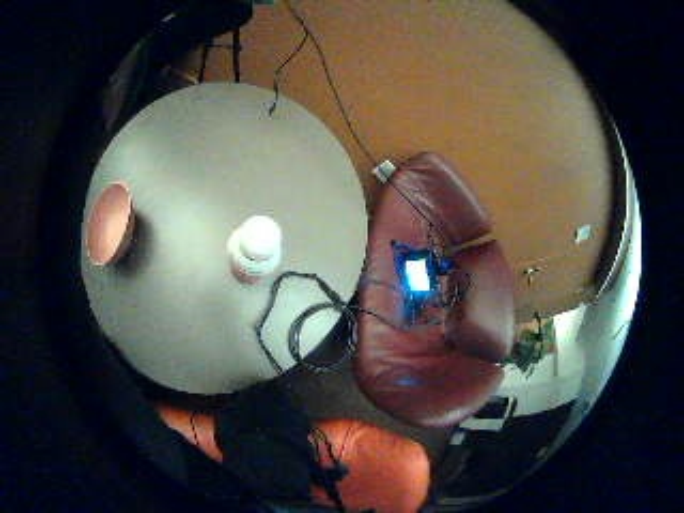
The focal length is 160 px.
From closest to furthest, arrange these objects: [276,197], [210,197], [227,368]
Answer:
[227,368], [210,197], [276,197]

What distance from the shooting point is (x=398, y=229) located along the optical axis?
0.58 metres

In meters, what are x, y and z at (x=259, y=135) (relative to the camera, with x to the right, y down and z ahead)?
(-0.272, -0.347, 0.396)

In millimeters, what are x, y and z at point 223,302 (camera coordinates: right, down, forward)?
(-230, 103, 242)

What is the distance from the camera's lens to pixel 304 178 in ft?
1.46

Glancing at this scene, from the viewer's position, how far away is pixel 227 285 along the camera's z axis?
25.7 centimetres

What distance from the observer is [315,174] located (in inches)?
18.74

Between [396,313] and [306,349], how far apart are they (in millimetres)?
262

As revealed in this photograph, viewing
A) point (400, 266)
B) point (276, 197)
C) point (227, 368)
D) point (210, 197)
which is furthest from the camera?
point (400, 266)

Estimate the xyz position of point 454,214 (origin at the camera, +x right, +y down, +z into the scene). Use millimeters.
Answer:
(549, -166, 725)

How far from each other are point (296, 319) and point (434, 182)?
78.5cm

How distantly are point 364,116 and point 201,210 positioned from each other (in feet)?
2.73

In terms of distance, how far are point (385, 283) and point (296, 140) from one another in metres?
0.56

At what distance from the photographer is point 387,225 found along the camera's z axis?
557mm

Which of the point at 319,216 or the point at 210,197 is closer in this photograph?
the point at 210,197

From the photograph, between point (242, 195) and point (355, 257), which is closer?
point (242, 195)

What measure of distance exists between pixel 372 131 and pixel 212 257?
885mm

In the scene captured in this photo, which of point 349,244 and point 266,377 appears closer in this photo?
point 266,377

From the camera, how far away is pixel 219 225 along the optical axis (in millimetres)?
279

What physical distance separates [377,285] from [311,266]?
193 millimetres

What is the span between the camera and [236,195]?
0.32 meters

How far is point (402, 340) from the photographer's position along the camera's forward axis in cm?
38.5

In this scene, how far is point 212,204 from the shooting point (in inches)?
11.03
